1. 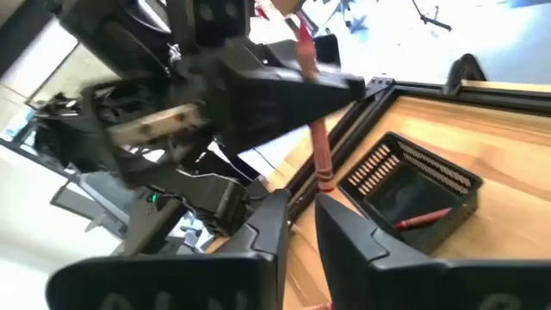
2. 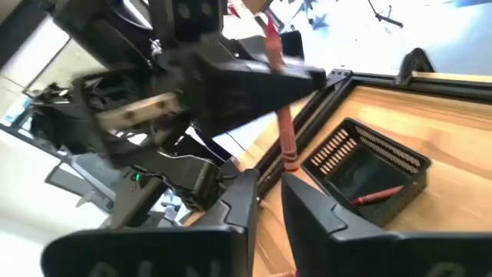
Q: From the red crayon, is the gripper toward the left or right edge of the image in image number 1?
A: left
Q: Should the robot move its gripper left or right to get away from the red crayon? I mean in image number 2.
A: left
